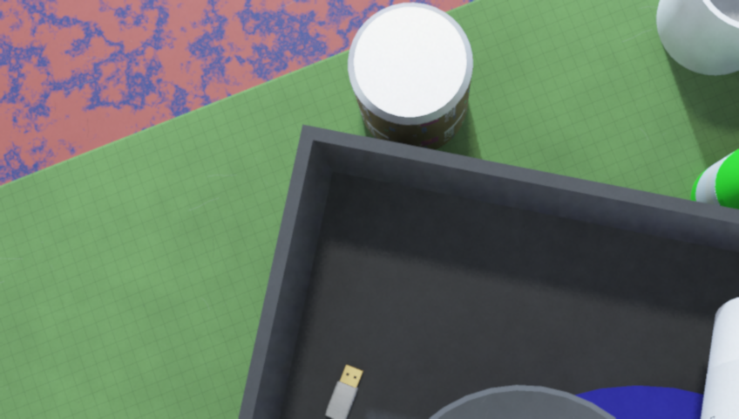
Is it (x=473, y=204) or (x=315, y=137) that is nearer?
(x=315, y=137)

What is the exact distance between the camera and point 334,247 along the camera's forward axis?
0.720 meters

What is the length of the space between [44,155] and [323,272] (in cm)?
105.8

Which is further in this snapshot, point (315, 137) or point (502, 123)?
point (502, 123)

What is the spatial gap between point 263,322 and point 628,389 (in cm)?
25.4

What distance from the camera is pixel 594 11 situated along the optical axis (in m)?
0.732

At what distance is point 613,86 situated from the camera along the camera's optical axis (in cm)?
72.5

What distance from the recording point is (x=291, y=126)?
736 mm

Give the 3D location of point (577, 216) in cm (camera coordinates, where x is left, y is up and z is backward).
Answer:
(-13.7, -0.5, -69.6)

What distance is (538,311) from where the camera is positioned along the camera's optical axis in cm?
70.6

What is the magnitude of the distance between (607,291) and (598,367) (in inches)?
2.01

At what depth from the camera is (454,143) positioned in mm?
727

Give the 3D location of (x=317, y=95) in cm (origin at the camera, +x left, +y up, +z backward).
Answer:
(3.6, 7.9, -73.7)

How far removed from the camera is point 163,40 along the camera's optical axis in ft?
5.459

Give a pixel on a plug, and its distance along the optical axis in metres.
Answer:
(344, 393), 0.700 metres

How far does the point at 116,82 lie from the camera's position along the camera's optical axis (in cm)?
166.0

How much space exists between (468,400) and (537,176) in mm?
135

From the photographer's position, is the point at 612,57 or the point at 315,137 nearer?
the point at 315,137
